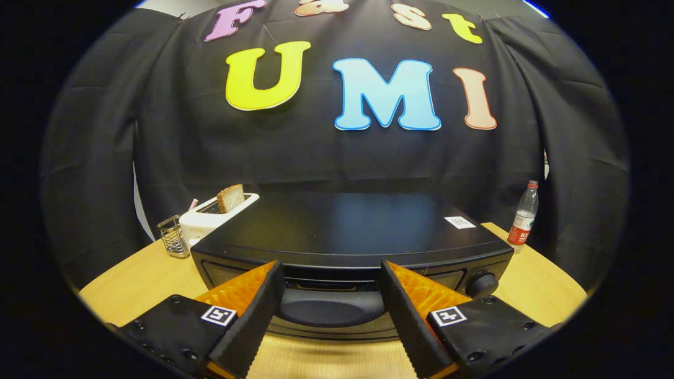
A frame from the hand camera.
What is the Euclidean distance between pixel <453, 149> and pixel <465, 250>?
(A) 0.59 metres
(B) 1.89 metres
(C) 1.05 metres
A
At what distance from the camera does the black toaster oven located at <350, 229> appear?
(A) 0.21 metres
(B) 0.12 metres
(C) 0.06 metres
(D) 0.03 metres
A
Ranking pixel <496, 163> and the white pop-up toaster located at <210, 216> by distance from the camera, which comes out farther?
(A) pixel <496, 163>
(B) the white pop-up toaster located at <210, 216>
A
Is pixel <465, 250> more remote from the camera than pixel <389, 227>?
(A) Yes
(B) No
B
